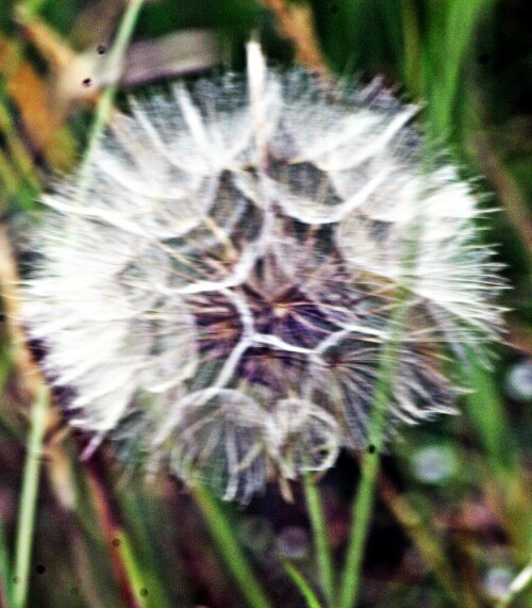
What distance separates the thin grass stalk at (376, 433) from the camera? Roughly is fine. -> About 15 cm
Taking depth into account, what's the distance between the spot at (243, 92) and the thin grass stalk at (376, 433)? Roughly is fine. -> About 4 cm
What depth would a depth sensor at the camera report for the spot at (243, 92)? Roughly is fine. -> About 15 cm
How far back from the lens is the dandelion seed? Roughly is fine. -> About 15 cm
